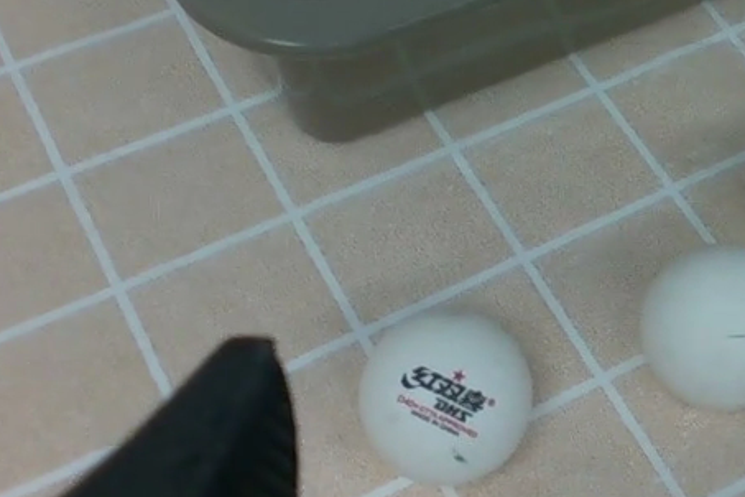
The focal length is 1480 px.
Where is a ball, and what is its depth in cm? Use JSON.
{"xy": [444, 377], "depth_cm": 31.8}
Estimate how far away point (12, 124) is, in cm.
39.2
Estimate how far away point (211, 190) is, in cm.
38.6
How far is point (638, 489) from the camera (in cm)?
34.6
